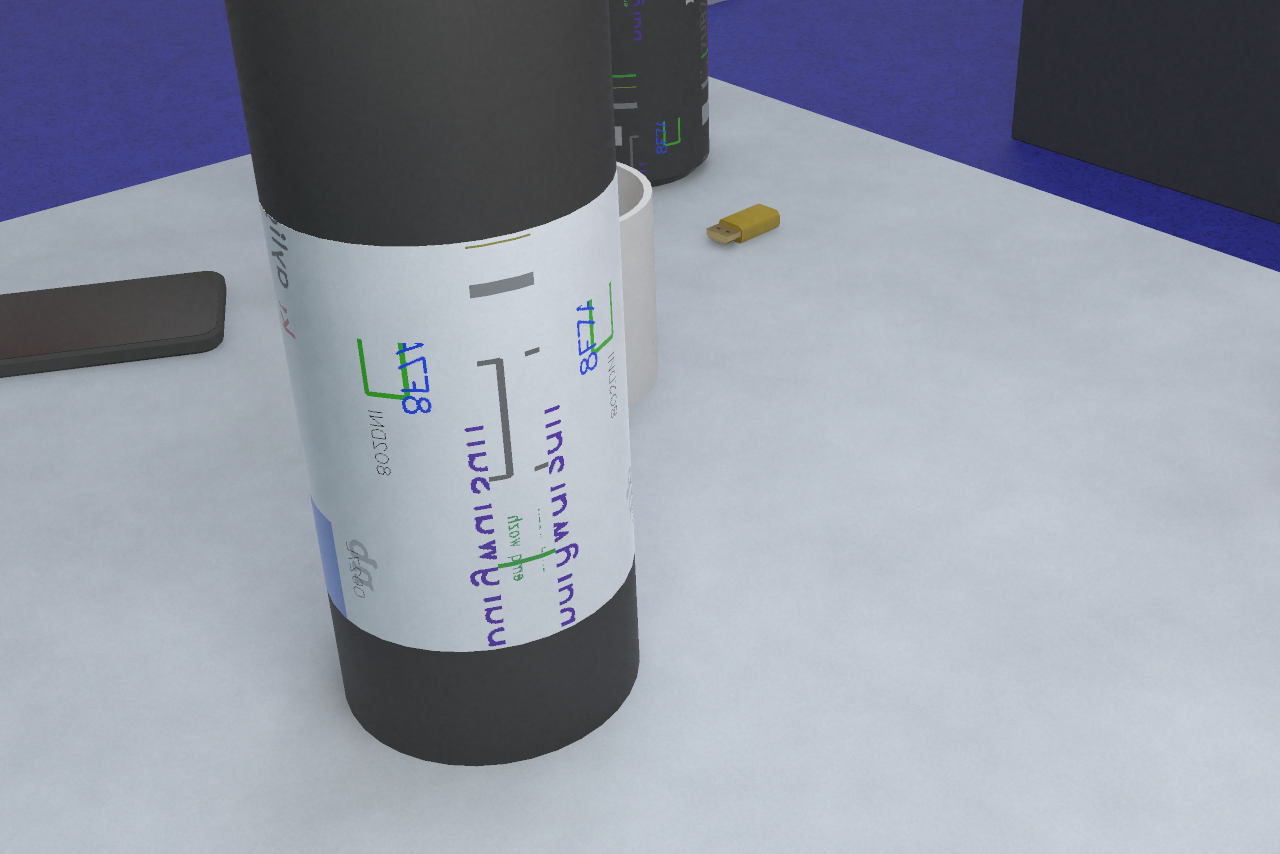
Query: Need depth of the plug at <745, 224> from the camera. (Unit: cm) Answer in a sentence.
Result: The distance between the lens and the plug at <745, 224> is 71.2 cm.
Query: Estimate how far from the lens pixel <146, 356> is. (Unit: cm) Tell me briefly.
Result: The distance from the camera to pixel <146, 356> is 63.3 cm.
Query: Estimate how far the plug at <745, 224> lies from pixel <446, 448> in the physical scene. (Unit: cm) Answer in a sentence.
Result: Taking depth into account, pixel <446, 448> and the plug at <745, 224> are 36.9 cm apart.
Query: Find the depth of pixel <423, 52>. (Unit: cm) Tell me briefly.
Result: From the lens, pixel <423, 52> is about 32.0 cm away.
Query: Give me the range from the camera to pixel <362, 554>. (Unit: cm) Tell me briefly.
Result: The picture puts pixel <362, 554> at a depth of 39.4 cm.
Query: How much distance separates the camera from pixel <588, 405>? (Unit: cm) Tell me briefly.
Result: The camera sees pixel <588, 405> at a depth of 38.3 cm.
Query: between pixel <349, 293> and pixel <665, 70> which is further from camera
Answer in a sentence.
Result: Of the pair pixel <349, 293> and pixel <665, 70>, the one farther out is pixel <665, 70>.
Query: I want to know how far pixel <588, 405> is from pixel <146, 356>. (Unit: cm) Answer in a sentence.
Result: A straight line from pixel <588, 405> to pixel <146, 356> would be 31.6 cm long.
